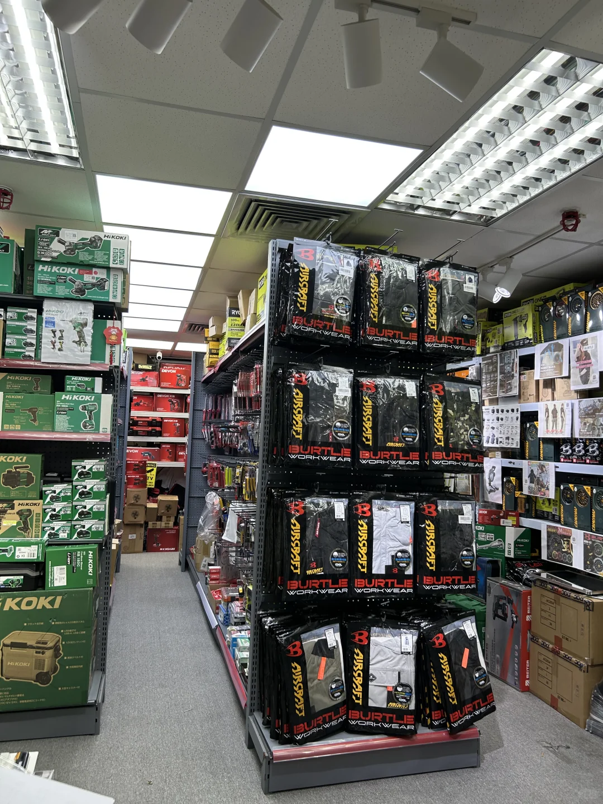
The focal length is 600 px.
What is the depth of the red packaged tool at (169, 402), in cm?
740.2
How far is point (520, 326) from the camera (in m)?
3.841
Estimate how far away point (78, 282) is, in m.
2.786
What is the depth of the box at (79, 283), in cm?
284.4
